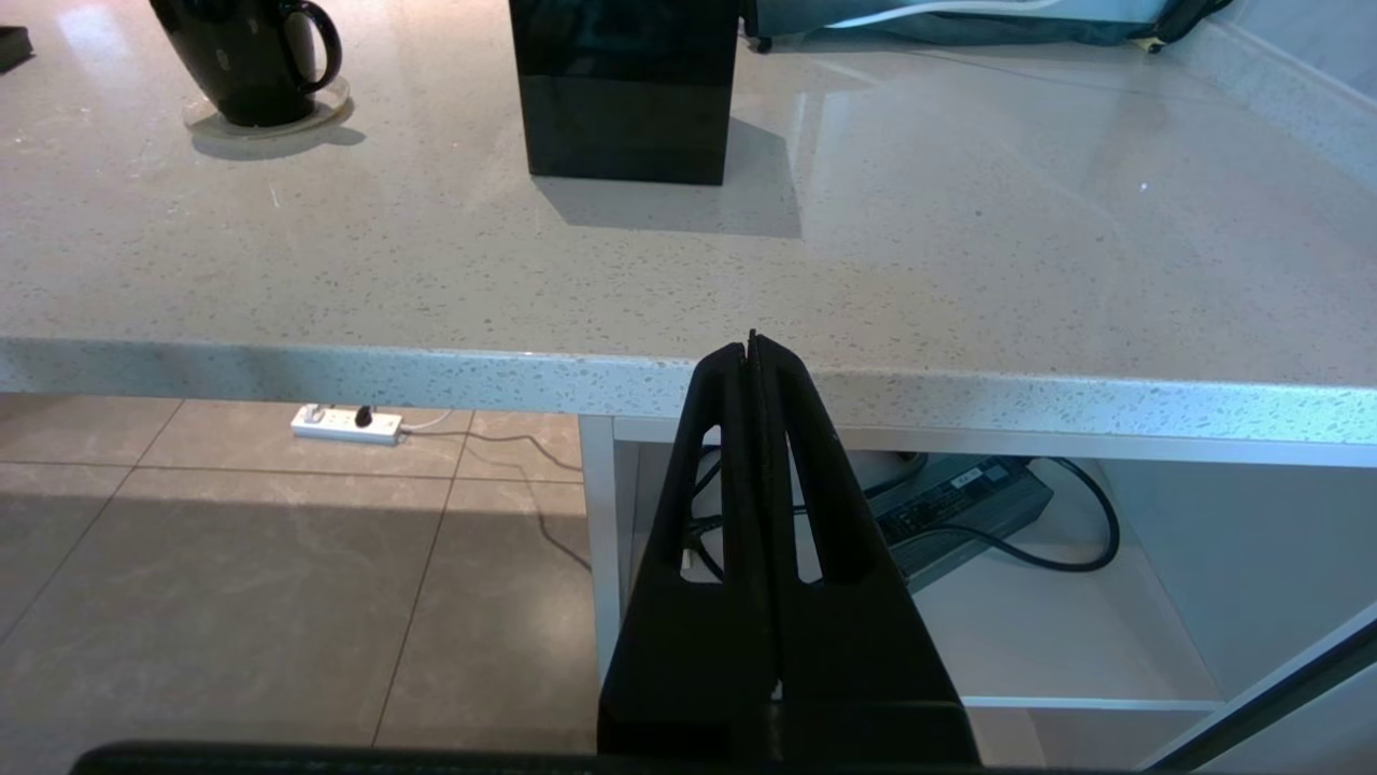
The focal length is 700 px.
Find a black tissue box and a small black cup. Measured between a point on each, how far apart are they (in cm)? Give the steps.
Black tissue box: at (627, 85), depth ~ 41.5 cm
Small black cup: at (241, 55), depth ~ 45.4 cm
Offset across the image ~ 26.3 cm
Depth offset = 45.4 - 41.5 = 3.9 cm
Total distance = sqrt(offset across the image**2 + depth offset**2) = sqrt(26.3**2 + 3.9**2) = 26.6 cm
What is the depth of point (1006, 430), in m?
0.364
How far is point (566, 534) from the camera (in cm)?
125.5
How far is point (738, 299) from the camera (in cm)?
37.0
